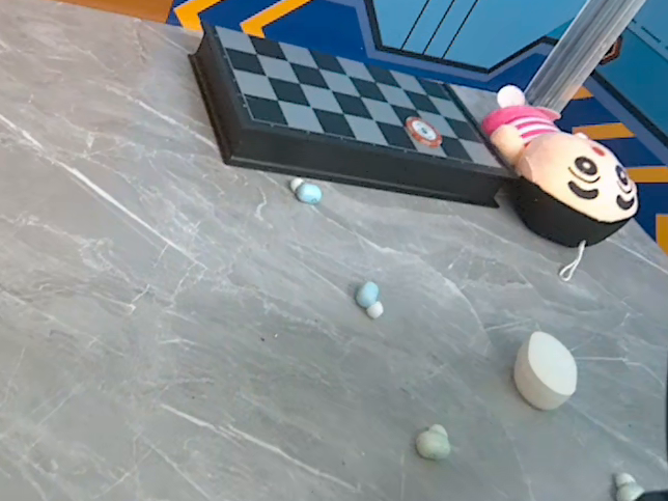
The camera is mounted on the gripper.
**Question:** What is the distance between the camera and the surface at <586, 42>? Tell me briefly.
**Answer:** The z-distance from the camera to the surface at <586, 42> is 100.3 centimetres.

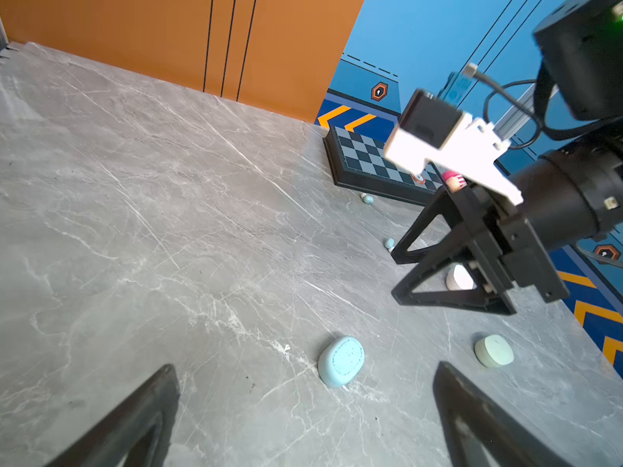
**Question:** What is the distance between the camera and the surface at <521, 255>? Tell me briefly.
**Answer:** The z-distance from the camera to the surface at <521, 255> is 16.0 centimetres.

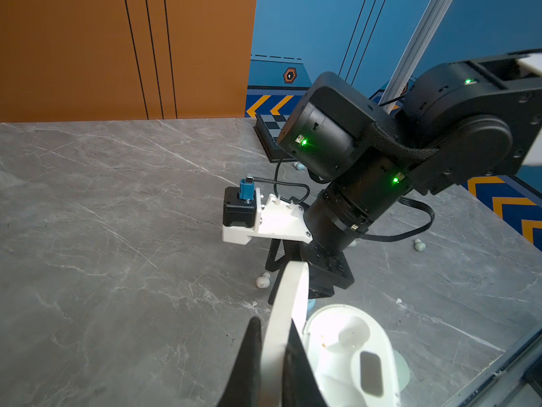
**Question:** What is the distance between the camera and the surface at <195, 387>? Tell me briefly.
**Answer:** The z-distance from the camera to the surface at <195, 387> is 26.9 centimetres.

